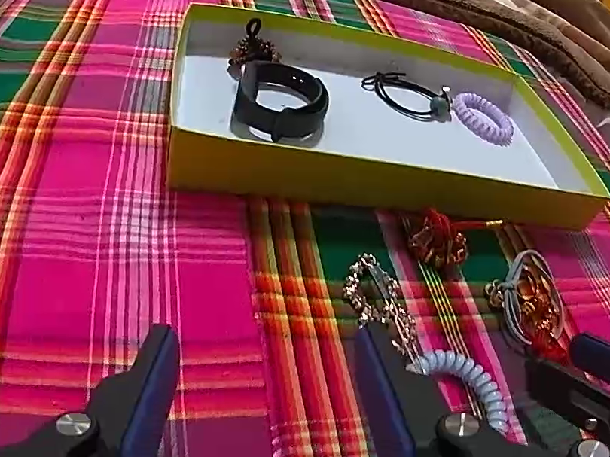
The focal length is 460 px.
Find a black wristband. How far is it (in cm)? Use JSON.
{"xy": [282, 123], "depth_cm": 23.8}
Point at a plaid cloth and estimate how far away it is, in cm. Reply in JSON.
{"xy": [1, 256], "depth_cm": 16.4}
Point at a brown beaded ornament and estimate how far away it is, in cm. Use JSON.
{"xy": [253, 49], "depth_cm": 28.1}
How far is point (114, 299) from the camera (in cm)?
16.6
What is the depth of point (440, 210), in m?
0.236
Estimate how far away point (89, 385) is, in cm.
14.1
